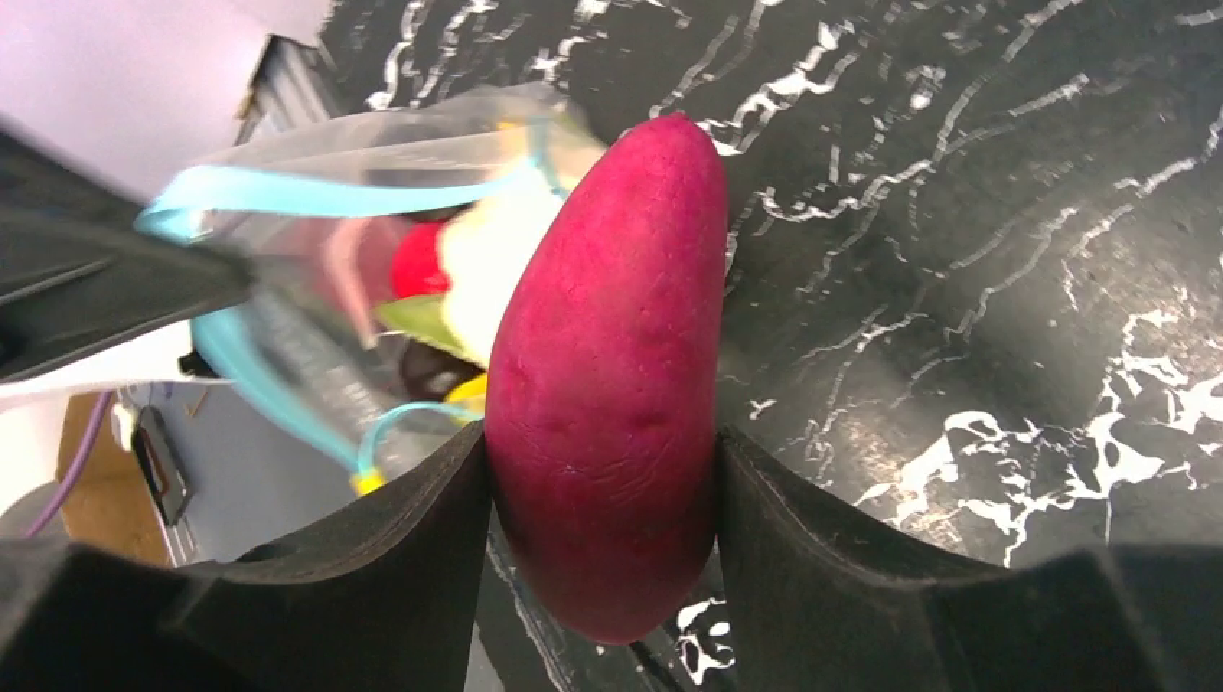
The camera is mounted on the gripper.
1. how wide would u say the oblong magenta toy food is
4.4cm.
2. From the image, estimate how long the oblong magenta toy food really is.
10.1cm.
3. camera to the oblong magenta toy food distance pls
11.4cm.
